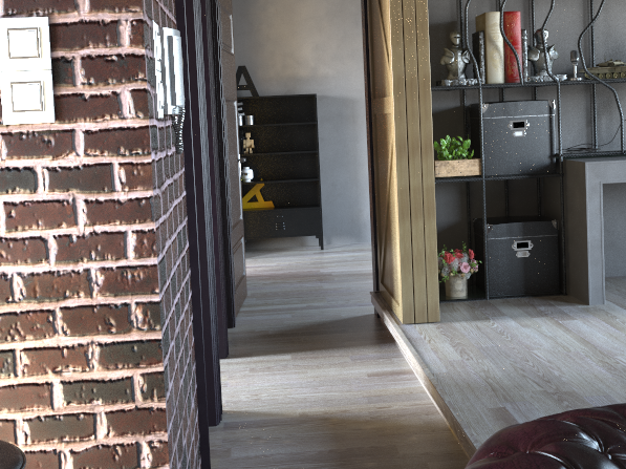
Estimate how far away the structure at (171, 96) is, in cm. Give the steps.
Endpoints: (172, 28), (178, 151)
True span ≈ 37.4 cm
Span in pixels = √((178 - 172)² + (151 - 28)²) = 123 px
Focal length ≈ 930 px
Distance = focal length × true span / span in pixels = 930 × 37.4 / 123 = 282.8 cm
